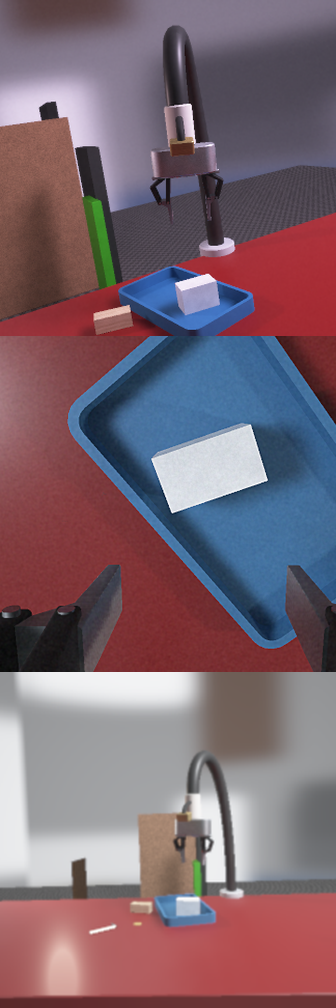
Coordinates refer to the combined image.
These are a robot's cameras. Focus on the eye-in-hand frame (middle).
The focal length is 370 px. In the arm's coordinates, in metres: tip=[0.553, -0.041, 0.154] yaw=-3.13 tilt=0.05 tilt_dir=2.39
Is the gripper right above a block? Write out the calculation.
Block: at (209, 467)
Going straight down, the gripper lands at: (197, 501)
Offset right in the picture ≈ 0.007 m
Offset up in the picture ≈ 0.034 m
Picture right, in the arm's axes = (cos(yaw), sin(yaw)) = (cos(-3.13), sin(-3.13)) = (-1.000, -0.012)
Picture up, in the arm's axes = (-sin(yaw), cos(yaw)) = (0.012, -1.000)
Move = offset right × picture right + offset up × picture up = 0.007 × (-1.000, -0.012) + 0.034 × (0.012, -1.000) = (-0.007, -0.034) m
Target = tip + move = (0.553, -0.041) + (-0.007, -0.034) = (0.546, -0.075) m
Length of the move = √((-0.007)² + (-0.034)²) = 0.035 m
Lined up (within 0.02 m)? 0.035 ≥ 0.02, so no
